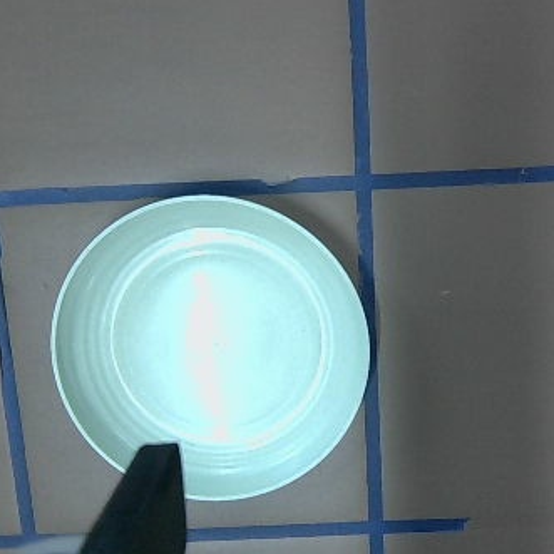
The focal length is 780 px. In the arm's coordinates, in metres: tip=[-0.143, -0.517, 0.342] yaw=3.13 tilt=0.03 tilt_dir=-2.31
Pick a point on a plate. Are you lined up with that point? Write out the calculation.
Plate: at (208, 348)
Going straight down, the gripper lands at: (378, 235)
Error right in the image ≈ -0.112 m
Error up in the image ≈ -0.071 m
Image right, in the arm's axes = (cos(yaw), sin(yaw)) = (cos(3.13), sin(3.13)) = (-1.000, 0.012)
Image up, in the arm's axes = (-sin(yaw), cos(yaw)) = (-0.012, -1.000)
Move = error right · image right + error up · image up = -0.112 · (-1.000, 0.012) + (-0.071) · (-0.012, -1.000) = (0.113, 0.070) m
New position = tip + move = (-0.143, -0.517) + (0.113, 0.070) = (-0.030, -0.447) m
Length of the move = √(0.113² + 0.070²) = 0.133 m
Lined up (within 0.02 m)? 0.133 ≥ 0.02, so no
